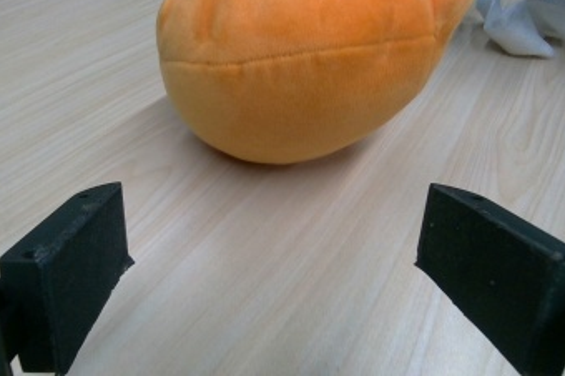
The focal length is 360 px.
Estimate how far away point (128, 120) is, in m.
0.244
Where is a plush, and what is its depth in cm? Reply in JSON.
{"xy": [301, 55], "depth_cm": 14.1}
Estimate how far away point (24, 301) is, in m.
0.063
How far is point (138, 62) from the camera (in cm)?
29.5
